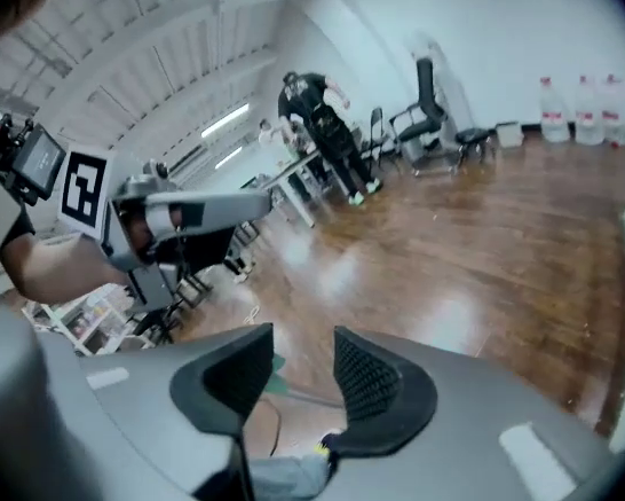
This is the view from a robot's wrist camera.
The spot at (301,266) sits 1.57m from the camera.
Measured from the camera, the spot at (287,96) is 1.29m away.
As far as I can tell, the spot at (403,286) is 0.82m from the camera.
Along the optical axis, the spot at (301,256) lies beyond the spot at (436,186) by 0.52m.
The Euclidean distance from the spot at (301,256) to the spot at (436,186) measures 1.37m.
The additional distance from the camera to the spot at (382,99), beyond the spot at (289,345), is 0.70m.
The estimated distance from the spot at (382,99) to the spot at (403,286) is 2.24m.
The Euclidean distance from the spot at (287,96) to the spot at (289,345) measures 2.04m.
